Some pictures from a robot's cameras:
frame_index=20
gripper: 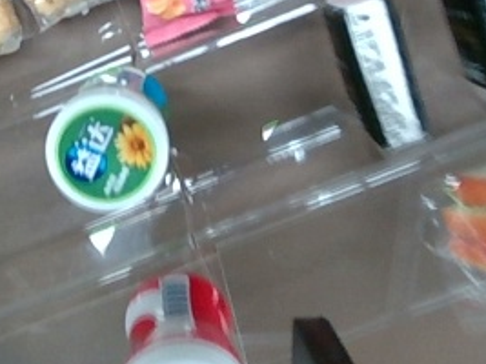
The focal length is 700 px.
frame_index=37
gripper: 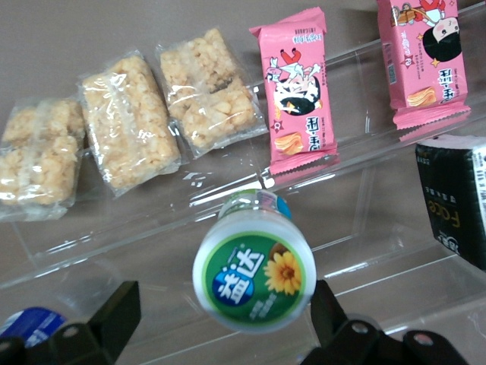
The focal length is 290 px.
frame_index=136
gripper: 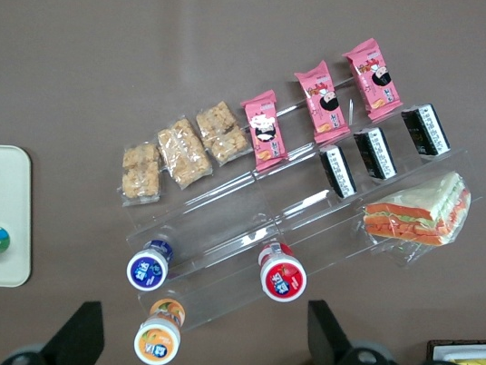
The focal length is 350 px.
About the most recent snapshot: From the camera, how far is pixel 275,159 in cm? 58.4
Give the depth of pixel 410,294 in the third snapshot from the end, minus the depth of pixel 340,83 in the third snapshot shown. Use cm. -9.3
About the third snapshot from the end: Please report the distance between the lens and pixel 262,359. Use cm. 53.7
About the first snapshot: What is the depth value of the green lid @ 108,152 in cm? 30.9
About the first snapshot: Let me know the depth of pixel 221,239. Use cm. 50.4
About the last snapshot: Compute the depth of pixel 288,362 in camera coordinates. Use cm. 67.2
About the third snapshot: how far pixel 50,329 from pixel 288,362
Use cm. 46.1
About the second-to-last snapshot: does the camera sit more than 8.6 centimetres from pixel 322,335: yes
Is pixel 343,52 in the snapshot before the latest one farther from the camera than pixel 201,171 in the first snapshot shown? no
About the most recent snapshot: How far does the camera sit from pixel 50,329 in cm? 65.5
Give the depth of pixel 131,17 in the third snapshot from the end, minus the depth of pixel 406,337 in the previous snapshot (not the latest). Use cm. 34.4
